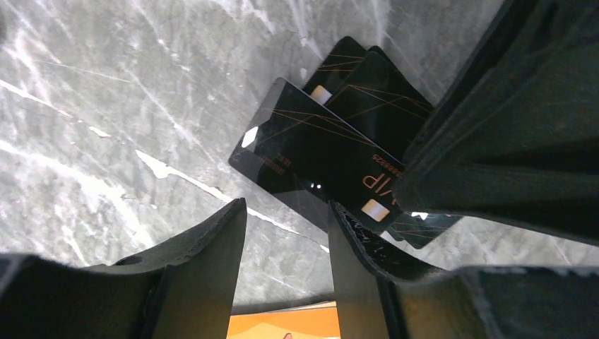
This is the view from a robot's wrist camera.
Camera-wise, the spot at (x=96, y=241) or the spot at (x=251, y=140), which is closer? The spot at (x=251, y=140).
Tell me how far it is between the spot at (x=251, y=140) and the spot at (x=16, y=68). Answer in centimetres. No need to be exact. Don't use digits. Fourteen centimetres.
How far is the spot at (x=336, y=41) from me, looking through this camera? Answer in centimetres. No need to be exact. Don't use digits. Thirteen centimetres.
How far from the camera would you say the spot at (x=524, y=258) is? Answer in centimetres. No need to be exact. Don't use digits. Fifteen centimetres.
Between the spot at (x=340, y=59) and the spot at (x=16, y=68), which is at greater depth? The spot at (x=16, y=68).
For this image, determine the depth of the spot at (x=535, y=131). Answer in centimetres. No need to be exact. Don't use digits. Eight centimetres.
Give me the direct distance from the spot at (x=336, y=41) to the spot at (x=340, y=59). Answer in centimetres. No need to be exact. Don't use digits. One centimetre.
